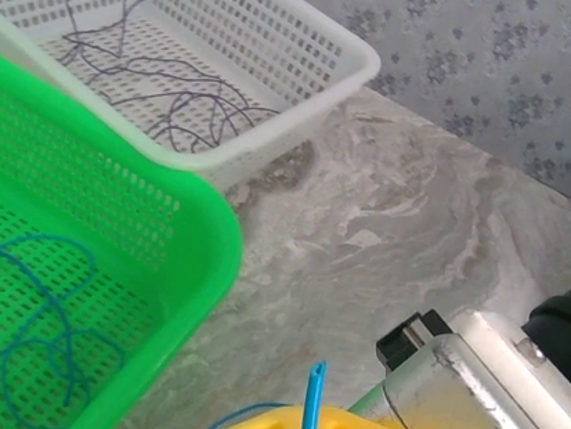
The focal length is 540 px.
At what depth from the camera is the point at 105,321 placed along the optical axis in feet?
1.240

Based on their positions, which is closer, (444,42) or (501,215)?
(501,215)

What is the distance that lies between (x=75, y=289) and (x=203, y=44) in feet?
1.109

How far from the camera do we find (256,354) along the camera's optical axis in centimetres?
39.3

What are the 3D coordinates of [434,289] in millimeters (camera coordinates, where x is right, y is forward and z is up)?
(132, 474, -67)

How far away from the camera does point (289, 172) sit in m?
0.532

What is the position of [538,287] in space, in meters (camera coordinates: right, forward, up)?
(0.240, 0.504, -0.069)

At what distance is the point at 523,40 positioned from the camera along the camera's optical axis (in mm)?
614

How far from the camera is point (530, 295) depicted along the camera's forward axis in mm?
495

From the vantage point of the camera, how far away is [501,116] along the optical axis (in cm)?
67.6

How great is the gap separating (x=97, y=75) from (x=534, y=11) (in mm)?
469

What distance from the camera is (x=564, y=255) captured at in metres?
0.544

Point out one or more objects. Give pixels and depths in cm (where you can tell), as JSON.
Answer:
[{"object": "dark cable", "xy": [147, 82]}, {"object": "green basket", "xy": [197, 226], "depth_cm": 35.5}, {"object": "white basket", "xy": [306, 39], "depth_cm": 54.5}]

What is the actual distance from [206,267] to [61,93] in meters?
0.163

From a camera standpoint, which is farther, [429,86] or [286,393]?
[429,86]

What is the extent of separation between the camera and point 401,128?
2.048 feet

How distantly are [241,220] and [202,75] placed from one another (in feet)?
0.654

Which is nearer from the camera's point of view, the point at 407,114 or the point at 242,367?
the point at 242,367
